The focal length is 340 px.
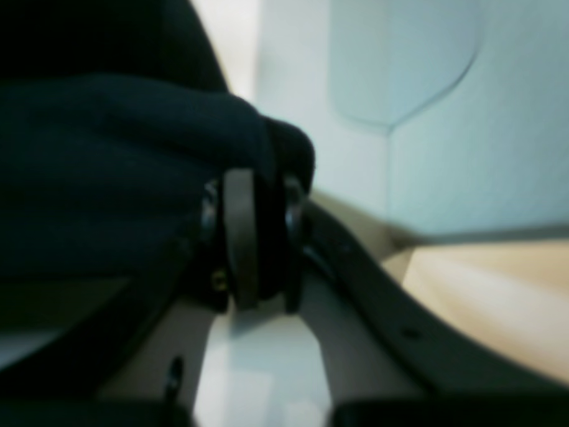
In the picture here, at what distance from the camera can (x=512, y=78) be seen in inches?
7.99

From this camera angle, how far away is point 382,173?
305 mm

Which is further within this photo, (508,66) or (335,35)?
(335,35)

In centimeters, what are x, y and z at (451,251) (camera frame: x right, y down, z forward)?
(15.2, 3.5, 32.0)

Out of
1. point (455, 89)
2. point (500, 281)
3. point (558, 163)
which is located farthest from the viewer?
point (500, 281)

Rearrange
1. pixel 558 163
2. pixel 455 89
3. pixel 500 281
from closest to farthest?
pixel 558 163
pixel 455 89
pixel 500 281

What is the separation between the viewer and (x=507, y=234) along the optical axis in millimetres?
193

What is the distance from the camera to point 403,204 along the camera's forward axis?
278 mm

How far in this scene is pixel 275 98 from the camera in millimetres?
285

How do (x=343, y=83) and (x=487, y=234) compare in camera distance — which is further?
(x=343, y=83)

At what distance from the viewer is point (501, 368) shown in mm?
53

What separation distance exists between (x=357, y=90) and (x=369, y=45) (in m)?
0.046

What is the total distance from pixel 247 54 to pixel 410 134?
14.8cm

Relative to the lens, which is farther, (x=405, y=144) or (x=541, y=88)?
(x=405, y=144)

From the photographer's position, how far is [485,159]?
0.210 m

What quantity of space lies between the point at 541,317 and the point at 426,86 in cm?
25.5

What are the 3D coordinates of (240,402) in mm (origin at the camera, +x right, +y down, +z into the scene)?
(-32, 138, 247)

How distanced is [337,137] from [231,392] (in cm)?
21.9

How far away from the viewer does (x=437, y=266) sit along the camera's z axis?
314 millimetres

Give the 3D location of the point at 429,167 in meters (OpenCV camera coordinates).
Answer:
(0.104, -0.033, 0.253)

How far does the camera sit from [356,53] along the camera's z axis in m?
0.310

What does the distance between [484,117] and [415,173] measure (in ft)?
0.207
